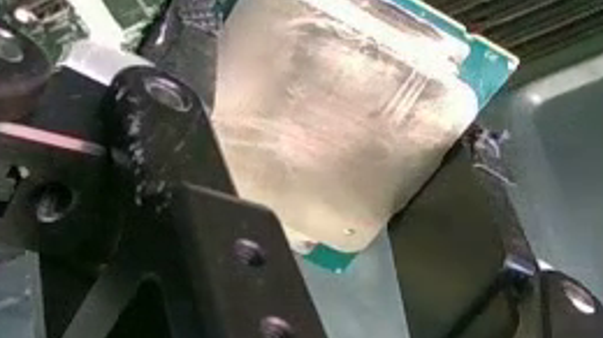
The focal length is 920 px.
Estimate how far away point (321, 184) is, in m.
0.15
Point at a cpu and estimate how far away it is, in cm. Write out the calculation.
Position in the image: (365, 86)
Edges: (218, 41), (433, 169)
Size in pixels = √((433 − 218)² + (169 − 41)²) = 250 px
Real size ≈ 4.1 cm
Depth = focal length × real size ÷ size in pixels = 920 × 4.1 ÷ 250 = 15.1 cm
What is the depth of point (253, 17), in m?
0.14
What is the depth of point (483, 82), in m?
0.14
